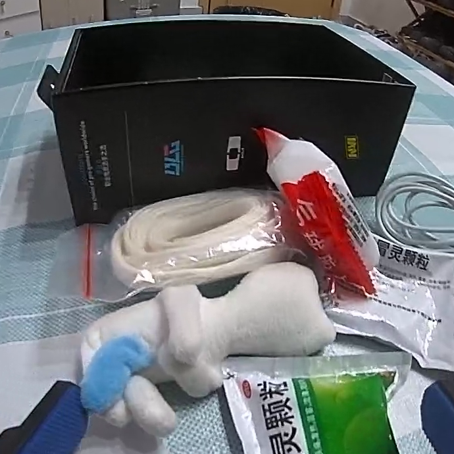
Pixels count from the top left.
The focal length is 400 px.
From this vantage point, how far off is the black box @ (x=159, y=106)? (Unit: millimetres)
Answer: 155mm.
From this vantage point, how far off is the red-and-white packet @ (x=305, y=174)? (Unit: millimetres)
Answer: 144mm.
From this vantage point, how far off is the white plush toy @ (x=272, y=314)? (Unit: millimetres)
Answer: 139mm.
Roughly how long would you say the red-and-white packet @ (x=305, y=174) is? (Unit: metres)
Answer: 0.077m.
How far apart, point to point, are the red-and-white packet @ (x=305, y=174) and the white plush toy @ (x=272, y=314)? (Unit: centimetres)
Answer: 5.2cm.
